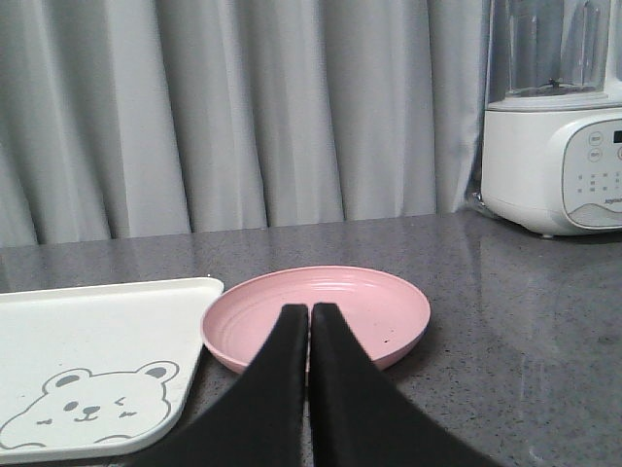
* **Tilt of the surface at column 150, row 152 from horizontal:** 89 degrees
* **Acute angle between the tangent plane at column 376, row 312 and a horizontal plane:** 12 degrees
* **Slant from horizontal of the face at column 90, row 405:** 1 degree
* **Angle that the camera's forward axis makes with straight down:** 74 degrees
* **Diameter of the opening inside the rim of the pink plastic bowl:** 18.4 cm
